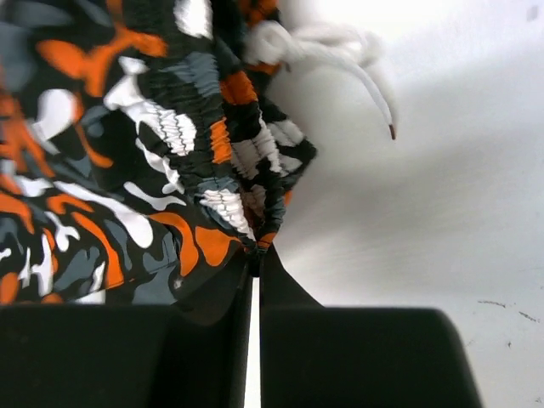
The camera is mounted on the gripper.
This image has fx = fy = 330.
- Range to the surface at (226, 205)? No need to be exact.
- 0.12 m.
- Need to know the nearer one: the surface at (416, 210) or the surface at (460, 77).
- The surface at (460, 77).
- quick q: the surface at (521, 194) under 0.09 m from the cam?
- No.
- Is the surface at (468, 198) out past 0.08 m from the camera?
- Yes.
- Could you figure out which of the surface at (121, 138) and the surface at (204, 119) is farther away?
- The surface at (121, 138).
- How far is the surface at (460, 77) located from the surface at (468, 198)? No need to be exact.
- 0.07 m.
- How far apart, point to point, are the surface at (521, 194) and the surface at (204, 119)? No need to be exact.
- 0.18 m.
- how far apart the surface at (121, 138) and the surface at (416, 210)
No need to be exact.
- 0.18 m.
